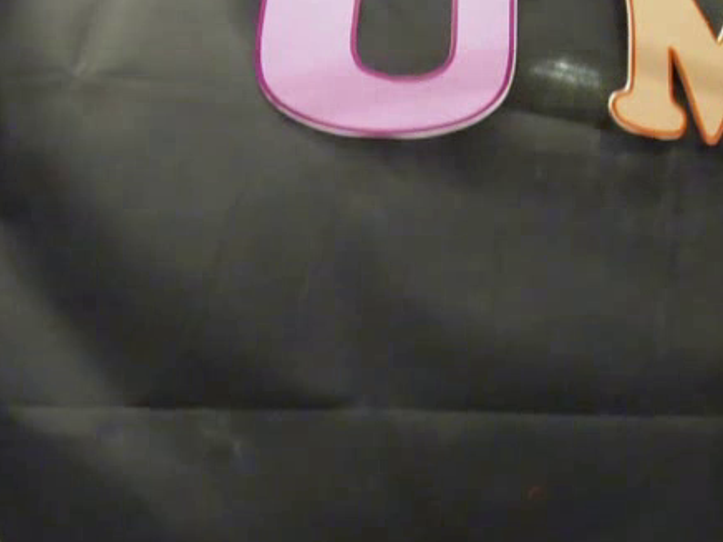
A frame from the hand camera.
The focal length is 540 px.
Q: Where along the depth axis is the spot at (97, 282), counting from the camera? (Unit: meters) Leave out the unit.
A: 0.412
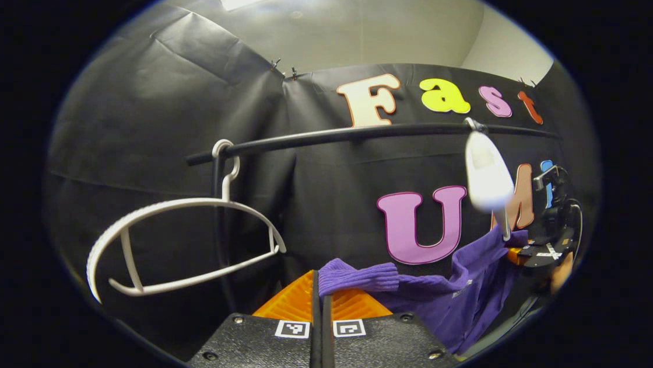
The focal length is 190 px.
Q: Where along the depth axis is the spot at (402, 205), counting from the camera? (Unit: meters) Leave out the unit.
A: 0.533
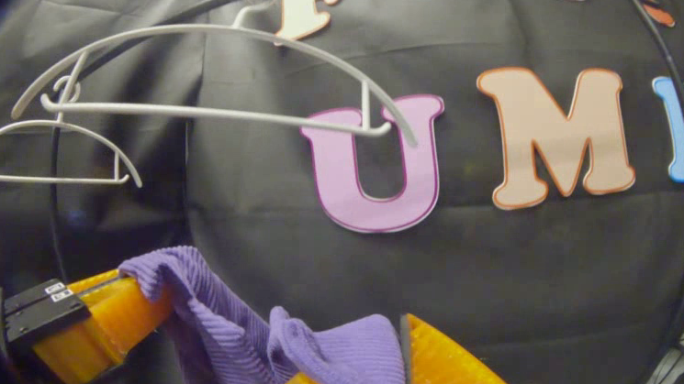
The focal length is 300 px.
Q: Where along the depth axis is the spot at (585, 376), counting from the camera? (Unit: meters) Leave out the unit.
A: 0.381
